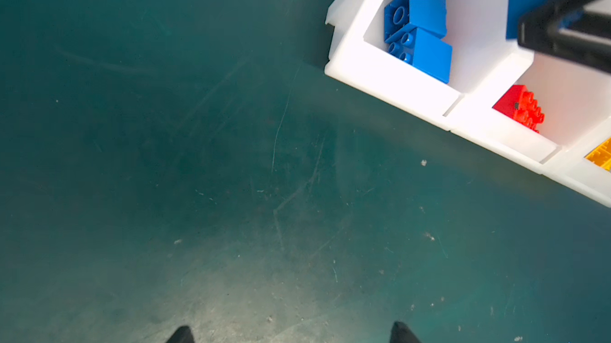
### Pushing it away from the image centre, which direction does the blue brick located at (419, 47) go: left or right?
Right.

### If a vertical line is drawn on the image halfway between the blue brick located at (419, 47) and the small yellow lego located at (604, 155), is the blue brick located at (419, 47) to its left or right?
Left.

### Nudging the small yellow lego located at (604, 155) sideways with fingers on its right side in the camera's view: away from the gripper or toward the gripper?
Toward the gripper.

